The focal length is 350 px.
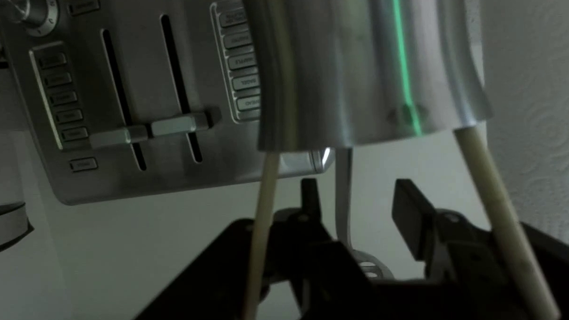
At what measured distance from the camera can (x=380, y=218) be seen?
1.759 ft

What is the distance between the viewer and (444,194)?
51.4 centimetres

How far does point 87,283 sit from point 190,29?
1.916ft

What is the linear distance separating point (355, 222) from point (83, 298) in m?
0.512

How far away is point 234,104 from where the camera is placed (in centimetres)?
23.8

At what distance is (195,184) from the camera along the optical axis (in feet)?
0.868

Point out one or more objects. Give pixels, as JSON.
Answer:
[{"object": "dimpled paper towel roll", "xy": [539, 119]}, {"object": "flared metal shaker", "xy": [364, 72]}, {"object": "steel pasta server", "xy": [345, 199]}]

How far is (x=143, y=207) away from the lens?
1.920 feet

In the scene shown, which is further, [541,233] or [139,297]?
[139,297]

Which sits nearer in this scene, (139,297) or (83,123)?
(83,123)

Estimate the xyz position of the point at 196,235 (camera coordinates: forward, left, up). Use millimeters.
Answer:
(582, 146, -126)

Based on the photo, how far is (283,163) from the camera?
243 mm

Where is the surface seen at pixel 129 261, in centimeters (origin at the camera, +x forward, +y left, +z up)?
(61.1, 27.1, -17.7)

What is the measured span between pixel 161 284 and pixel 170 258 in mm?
53

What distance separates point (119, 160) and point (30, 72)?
0.093 meters

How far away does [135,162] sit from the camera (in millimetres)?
266

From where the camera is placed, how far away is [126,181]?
0.274 m

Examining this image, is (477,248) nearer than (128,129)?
Yes
